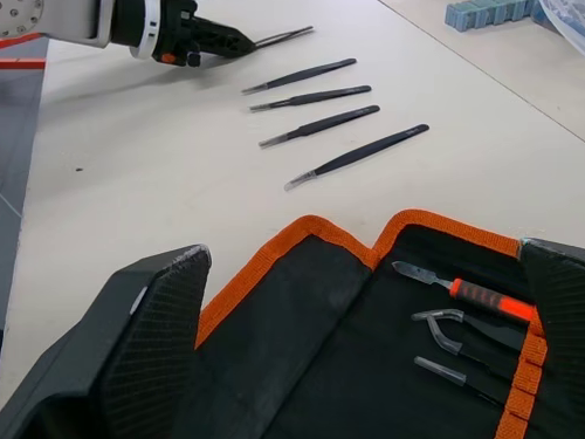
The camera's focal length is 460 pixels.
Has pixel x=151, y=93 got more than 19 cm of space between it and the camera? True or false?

True.

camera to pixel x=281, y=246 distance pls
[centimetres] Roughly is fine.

About 26 cm.

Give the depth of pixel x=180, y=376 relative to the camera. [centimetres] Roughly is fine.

About 8 cm.

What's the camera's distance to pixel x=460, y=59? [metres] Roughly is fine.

About 0.43 m.

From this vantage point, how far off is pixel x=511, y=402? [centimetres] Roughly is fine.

About 18 cm.

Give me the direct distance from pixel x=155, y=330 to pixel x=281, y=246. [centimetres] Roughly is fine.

About 19 cm.

